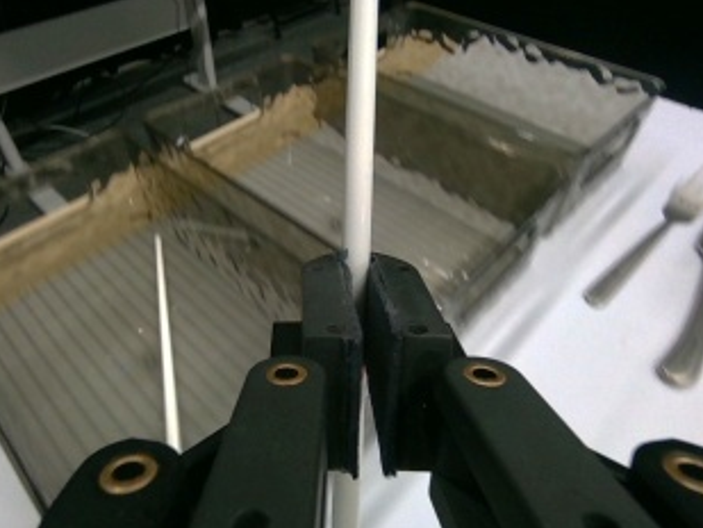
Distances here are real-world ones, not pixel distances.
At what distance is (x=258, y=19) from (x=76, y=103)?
100.5 centimetres

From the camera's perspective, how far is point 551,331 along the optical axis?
0.34 m

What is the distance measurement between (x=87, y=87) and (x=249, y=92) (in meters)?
1.79

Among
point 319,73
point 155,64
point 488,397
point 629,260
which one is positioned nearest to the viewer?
point 488,397

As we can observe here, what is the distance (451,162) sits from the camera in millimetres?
393

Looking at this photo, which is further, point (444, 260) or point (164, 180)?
point (444, 260)

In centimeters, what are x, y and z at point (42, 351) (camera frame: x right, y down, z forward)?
(-19.5, 5.5, 29.5)

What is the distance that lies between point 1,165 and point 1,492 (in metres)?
1.65

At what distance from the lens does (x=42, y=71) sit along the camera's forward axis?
1.44 m

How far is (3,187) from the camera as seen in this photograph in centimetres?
29.4

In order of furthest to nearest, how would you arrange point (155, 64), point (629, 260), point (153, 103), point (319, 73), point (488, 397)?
point (155, 64) → point (153, 103) → point (319, 73) → point (629, 260) → point (488, 397)

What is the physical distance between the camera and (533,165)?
350mm

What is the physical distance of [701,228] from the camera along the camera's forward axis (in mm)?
411

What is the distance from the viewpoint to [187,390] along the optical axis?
0.28 metres

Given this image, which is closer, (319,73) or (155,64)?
(319,73)

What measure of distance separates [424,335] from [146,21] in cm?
183.7

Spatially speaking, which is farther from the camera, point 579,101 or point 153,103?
point 153,103

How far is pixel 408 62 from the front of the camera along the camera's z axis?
0.57 meters

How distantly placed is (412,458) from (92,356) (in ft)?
0.90

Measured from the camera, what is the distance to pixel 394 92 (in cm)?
39.4

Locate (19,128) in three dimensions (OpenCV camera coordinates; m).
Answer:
(-1.161, -0.474, 1.628)

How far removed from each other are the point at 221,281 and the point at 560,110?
0.36 meters

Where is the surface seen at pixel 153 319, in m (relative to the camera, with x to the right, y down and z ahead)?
(-0.130, 0.037, 0.315)
